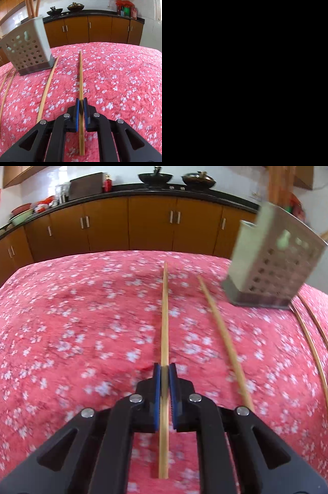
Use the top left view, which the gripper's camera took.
Q1. What's the distance from my viewpoint to the holder @ (x=28, y=49)?
A1. About 14.5 centimeters

Q2. What is the range offset of point (x=111, y=22) behind point (x=73, y=112)?
A2. About 85.8 centimeters

Q3. What distance separates the table @ (x=137, y=77) from the camera?
A3. About 15.5 centimeters

Q4. Checking: how far is point (x=69, y=128) from my camera right now?
A4. About 6.2 centimeters

Q5. What is the Euclidean distance between the table @ (x=137, y=77) and point (x=69, y=128)?
A5. About 18.8 centimeters

Q6. Nearer to camera: point (x=26, y=84), or point (x=107, y=57)?
A6. Point (x=26, y=84)

